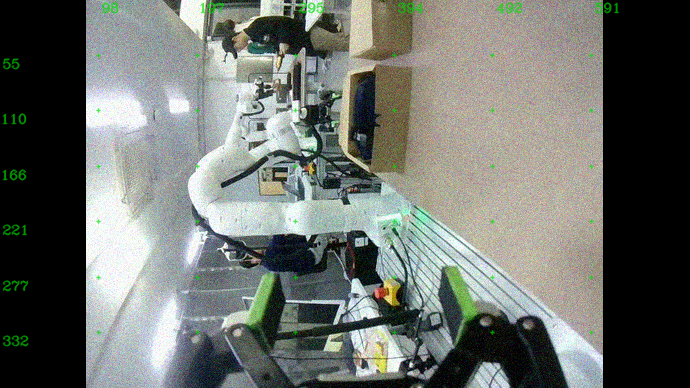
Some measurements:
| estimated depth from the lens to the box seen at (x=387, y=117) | 61.0cm |
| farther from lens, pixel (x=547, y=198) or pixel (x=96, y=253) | pixel (x=96, y=253) |
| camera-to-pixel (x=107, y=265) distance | 192.9cm |
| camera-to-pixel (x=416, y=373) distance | 72.7cm |
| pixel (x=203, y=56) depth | 466.8cm |
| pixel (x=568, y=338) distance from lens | 34.4cm |
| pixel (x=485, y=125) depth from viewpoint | 39.5cm |
